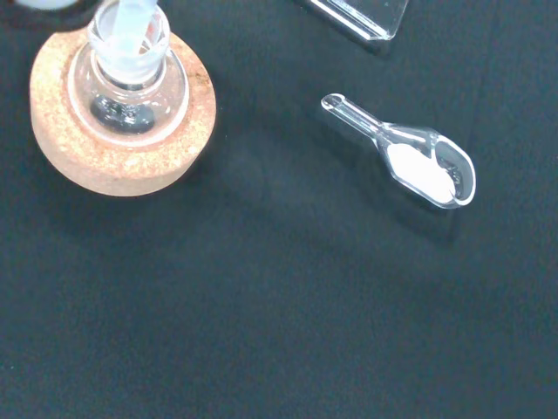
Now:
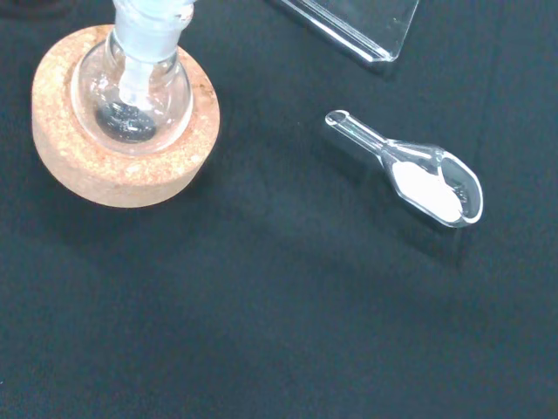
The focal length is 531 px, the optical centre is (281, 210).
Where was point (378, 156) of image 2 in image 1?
[374, 139]
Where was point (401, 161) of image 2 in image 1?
[396, 143]
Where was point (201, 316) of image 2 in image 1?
[201, 300]
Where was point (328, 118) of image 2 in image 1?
[324, 102]
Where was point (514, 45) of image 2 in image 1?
[514, 19]
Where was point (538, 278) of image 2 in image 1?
[528, 255]
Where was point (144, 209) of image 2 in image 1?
[143, 198]
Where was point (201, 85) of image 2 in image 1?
[197, 74]
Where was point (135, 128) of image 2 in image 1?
[132, 121]
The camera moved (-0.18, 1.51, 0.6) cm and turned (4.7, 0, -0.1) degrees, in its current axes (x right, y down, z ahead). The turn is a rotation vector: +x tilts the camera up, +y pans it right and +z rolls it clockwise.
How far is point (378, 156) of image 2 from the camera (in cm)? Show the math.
In image 1: (374, 139)
Lens distortion: small
Without the rotation = (374, 139) rotated by (-4.7, 0, 0.1) degrees = (373, 183)
Shift in y = 183 − 156 = 27 px
Pixels from centre = 183 − 210 = -27 px
Depth = (focal length × move down − pixels from centre × move ahead) ÷ shift = (531 × 1.51 − (-27) × 0.6) ÷ 27 = (801.81 − (-16.2)) ÷ 27 = 818.01 ÷ 27 = 30.3 cm
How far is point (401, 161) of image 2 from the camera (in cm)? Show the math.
In image 1: (396, 143)
Lens distortion: small
Without the rotation = (396, 143) rotated by (-4.7, 0, 0.1) degrees = (395, 187)
Shift in y = 187 − 161 = 26 px
Pixels from centre = 187 − 210 = -23 px
Depth = (focal length × move down − pixels from centre × move ahead) ÷ shift = (531 × 1.51 − (-23) × 0.6) ÷ 26 = (801.81 − (-13.8)) ÷ 26 = 815.61 ÷ 26 = 31.4 cm
